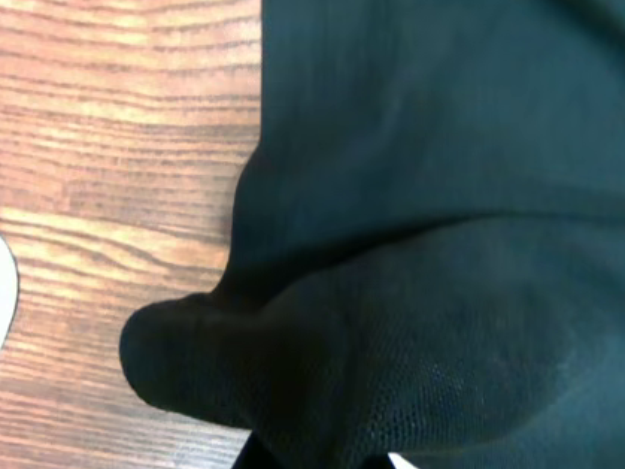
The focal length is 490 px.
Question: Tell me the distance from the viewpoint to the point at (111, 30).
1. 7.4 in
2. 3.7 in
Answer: 1. 7.4 in

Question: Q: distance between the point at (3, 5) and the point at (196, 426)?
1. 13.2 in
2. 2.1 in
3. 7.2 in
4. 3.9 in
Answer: 3. 7.2 in

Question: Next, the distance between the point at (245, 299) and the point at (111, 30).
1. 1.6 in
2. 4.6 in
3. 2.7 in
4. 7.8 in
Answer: 2. 4.6 in

